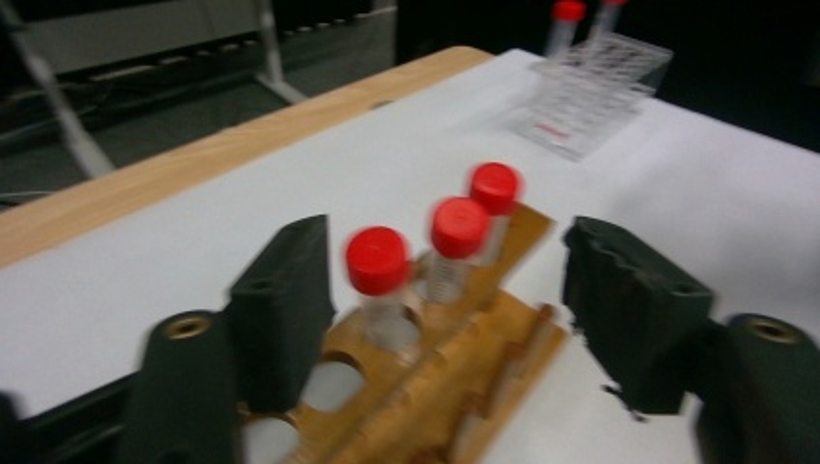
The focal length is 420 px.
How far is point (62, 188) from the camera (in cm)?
126.8
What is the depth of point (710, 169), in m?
0.417
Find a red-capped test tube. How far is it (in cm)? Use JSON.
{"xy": [494, 178], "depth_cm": 16.0}
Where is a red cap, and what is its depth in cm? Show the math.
Pixel: (378, 248)
Edges: (373, 229), (382, 294)
Span in the image = sqrt((382 - 373)^2 + (294 - 229)^2) = 66 px
Actual span: about 2.1 cm
Depth = focal length * actual span / span in the image = 420 * 2.1 / 66 = 13.4 cm
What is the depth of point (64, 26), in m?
1.256
